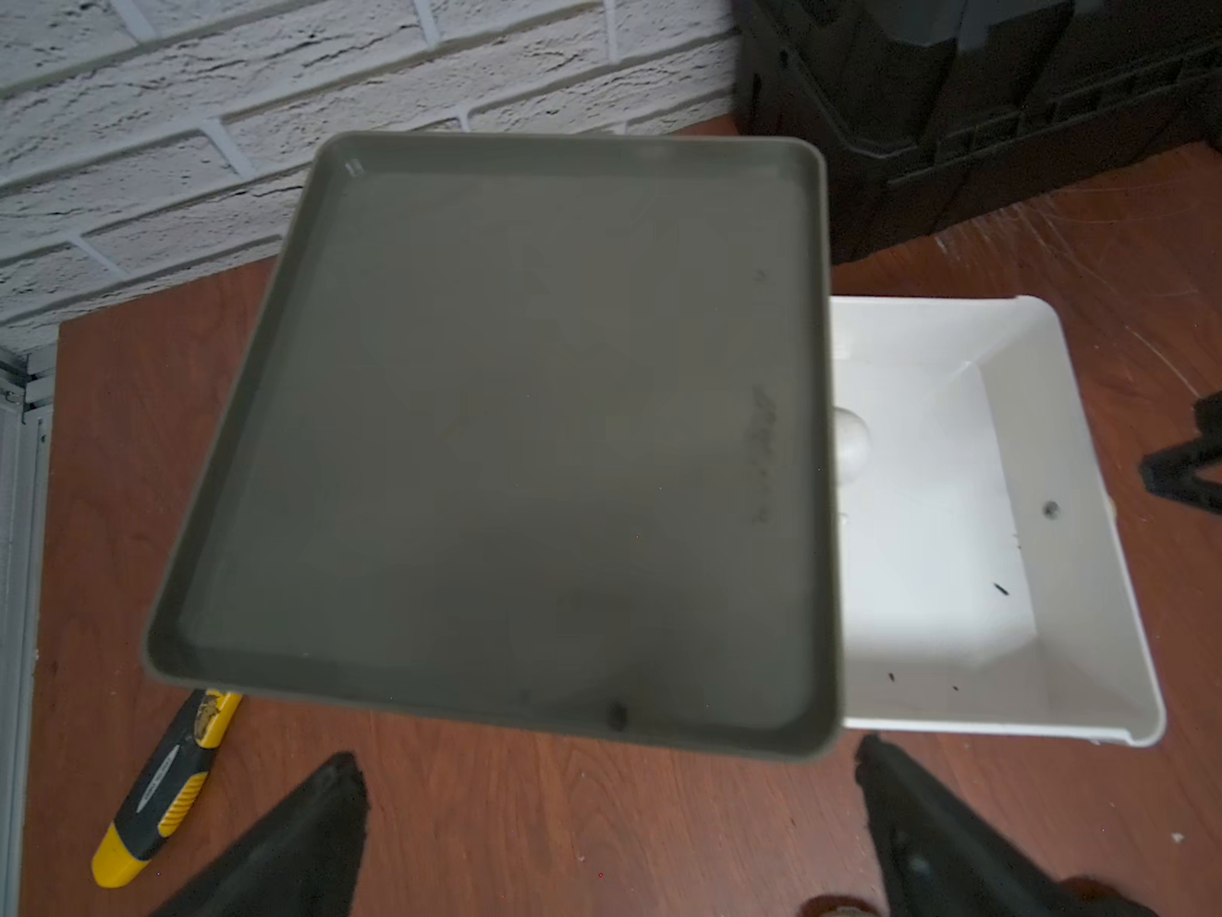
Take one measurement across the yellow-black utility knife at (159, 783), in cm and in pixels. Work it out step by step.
Actual size ≈ 3.7 cm
Edges: (141, 772), (192, 803)
Apparent size = √((192 - 141)² + (803 - 772)²) = 60 px
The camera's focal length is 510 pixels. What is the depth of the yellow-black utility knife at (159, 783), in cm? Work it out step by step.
Depth = focal length · actual size / apparent size = 510 · 3.7 / 60 = 31.4 cm
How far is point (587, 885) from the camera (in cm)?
30.7
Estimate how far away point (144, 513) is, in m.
0.405
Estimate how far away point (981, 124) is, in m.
0.323
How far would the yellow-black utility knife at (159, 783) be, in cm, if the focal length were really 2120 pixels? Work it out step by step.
Depth = focal length · actual size / apparent size = 2120 · 3.7 / 60 = 130.7 cm
